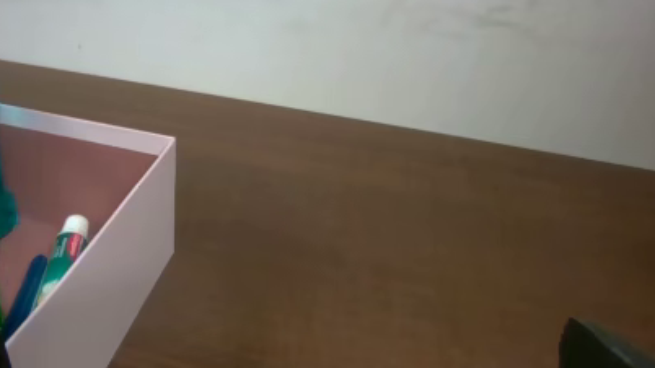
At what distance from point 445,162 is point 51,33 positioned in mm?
488

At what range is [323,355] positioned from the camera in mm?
320

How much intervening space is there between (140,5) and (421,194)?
1.238ft

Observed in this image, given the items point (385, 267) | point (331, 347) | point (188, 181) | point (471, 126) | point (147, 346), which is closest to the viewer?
point (147, 346)

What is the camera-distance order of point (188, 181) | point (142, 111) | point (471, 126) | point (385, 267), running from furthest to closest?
point (471, 126)
point (142, 111)
point (188, 181)
point (385, 267)

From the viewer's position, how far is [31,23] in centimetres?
60.0

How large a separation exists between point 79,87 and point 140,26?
10.2 cm

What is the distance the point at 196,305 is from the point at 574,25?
0.48 meters

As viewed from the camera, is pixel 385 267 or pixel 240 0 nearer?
pixel 385 267

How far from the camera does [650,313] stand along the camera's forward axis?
413 mm

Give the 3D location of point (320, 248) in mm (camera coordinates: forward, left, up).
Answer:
(409, 7, -49)

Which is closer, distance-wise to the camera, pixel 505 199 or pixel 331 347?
pixel 331 347

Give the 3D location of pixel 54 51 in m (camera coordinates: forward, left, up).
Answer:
(0.616, 0.340, 0.165)

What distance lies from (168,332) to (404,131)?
39.5 centimetres

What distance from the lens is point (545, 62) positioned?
59.1 cm

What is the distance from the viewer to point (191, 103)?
1.975 ft

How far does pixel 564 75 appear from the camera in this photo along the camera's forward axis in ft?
1.96

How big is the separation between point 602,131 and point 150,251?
526 mm

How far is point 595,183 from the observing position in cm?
58.6

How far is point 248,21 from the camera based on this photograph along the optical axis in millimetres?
585

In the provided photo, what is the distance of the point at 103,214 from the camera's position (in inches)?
14.00

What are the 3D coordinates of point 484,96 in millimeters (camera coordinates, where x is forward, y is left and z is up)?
(615, -174, 98)

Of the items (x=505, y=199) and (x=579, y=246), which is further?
(x=505, y=199)
